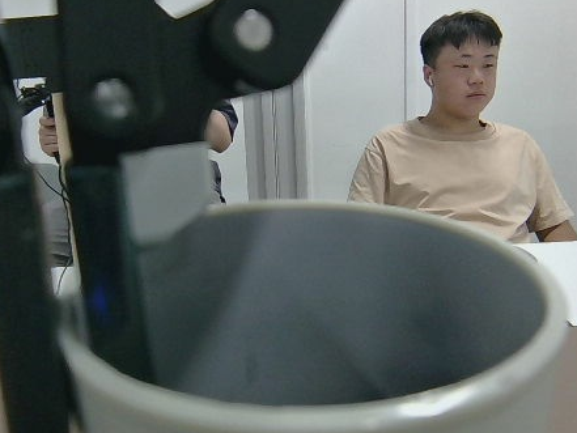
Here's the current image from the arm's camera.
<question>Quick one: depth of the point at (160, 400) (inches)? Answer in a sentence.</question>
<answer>The point at (160, 400) has a depth from the camera of 3.1 in.</answer>
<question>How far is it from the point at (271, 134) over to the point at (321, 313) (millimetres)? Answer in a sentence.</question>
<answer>The point at (271, 134) and the point at (321, 313) sit about 468 mm from each other.</answer>
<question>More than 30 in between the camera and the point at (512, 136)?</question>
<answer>Yes</answer>
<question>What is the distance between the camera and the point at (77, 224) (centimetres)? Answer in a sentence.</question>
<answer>The range from the camera to the point at (77, 224) is 9.9 cm.</answer>
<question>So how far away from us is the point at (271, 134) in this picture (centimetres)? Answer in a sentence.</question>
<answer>The z-distance from the camera to the point at (271, 134) is 60.2 cm.</answer>
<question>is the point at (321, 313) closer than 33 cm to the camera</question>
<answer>Yes</answer>
